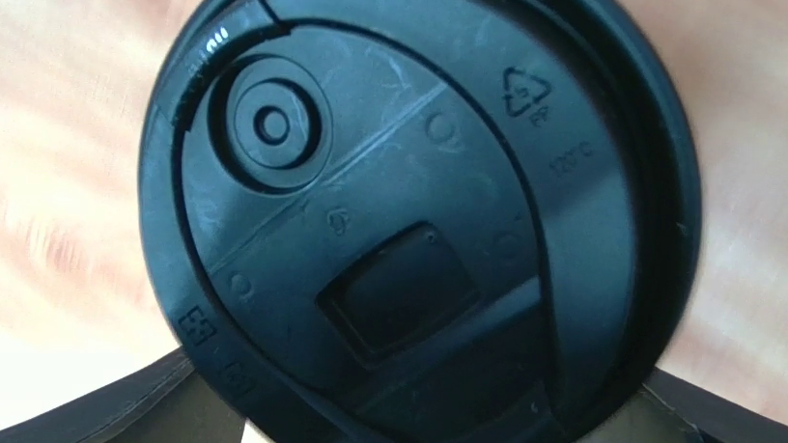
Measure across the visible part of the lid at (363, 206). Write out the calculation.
Actual span ≈ 7.7 cm
Endpoints: (141, 206), (699, 206)
Span in pixels = 699 − 141 = 558 px
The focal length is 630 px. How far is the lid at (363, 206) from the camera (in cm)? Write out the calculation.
Depth = focal length × actual span / span in pixels = 630 × 7.7 / 558 = 8.7 cm
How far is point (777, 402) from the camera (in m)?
0.18
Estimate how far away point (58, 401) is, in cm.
25.5
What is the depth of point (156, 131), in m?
0.09
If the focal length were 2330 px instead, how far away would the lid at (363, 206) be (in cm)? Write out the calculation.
Depth = focal length × actual span / span in pixels = 2330 × 7.7 / 558 = 32.2 cm
